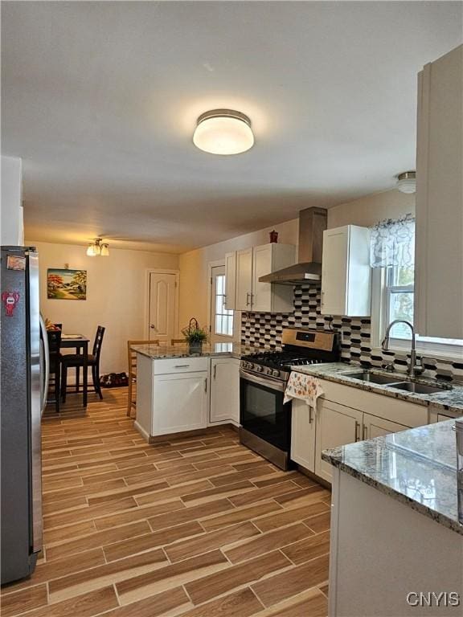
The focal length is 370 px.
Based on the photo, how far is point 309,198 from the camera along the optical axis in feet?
10.9

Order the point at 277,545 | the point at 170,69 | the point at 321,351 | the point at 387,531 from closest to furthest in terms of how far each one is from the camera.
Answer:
the point at 387,531 < the point at 170,69 < the point at 277,545 < the point at 321,351

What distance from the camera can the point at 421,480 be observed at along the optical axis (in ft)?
3.58

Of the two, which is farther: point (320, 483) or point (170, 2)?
point (320, 483)

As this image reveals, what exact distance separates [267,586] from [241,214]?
3188 millimetres

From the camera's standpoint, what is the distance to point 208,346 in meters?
4.38

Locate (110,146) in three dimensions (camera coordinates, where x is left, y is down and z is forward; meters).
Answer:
(0.76, -1.02, 2.31)

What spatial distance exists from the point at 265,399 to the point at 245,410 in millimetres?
384

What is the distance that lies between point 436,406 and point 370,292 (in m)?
1.32

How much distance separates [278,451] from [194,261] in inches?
162

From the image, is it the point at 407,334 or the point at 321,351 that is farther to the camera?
the point at 321,351

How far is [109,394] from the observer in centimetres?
561

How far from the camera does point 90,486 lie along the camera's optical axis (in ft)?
9.19

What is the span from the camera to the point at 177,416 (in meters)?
3.76

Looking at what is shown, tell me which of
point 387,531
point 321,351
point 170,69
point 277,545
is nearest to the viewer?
point 387,531

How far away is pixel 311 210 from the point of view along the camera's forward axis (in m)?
3.61

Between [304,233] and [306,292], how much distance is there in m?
0.61

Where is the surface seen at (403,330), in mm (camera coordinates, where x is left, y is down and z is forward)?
(-1367, 176, 2926)

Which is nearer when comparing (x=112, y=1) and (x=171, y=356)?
(x=112, y=1)

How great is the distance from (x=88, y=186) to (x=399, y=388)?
2.92 m

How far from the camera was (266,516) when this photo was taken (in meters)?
2.43

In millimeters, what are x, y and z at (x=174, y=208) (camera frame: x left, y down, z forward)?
(589, -1026, 3764)

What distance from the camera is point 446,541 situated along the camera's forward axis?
0.94m
